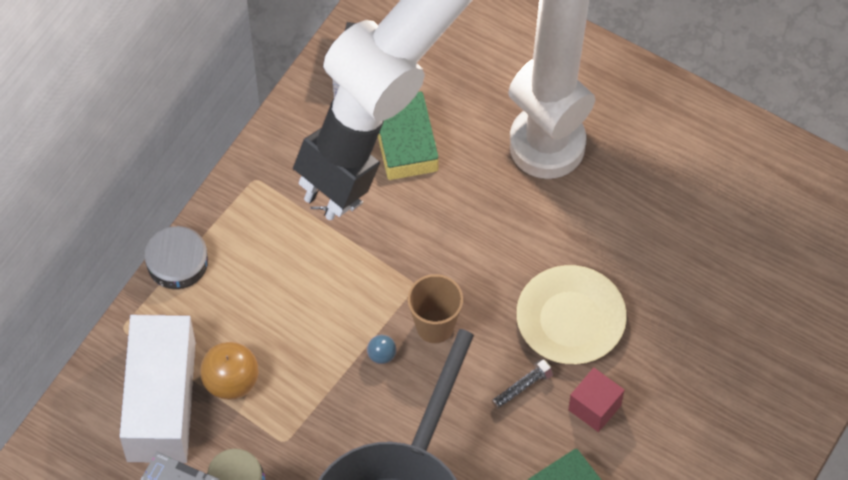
Query: Tell me the distance from the viewpoint to the cube at (x=596, y=399). I need it in cm. Digits only.
Result: 308
Query: How distant is the plate at (x=571, y=314) from the cube at (x=596, y=399)? I need it in cm. Digits only.
Result: 16
Query: How far is the spot at pixel (x=593, y=316) from me, looking through this camera? I need it in cm. Digits only.
Result: 319
Query: I need to know: is the plate at (x=571, y=314) over 600cm from the camera?
Result: no
Query: what is distance of the spot at pixel (x=787, y=446) to the camera
I need it in cm. Digits only.
Result: 311
Query: Compute the depth of the bolt at (x=523, y=383) in camera coordinates. I need it in cm. Digits only.
Result: 313
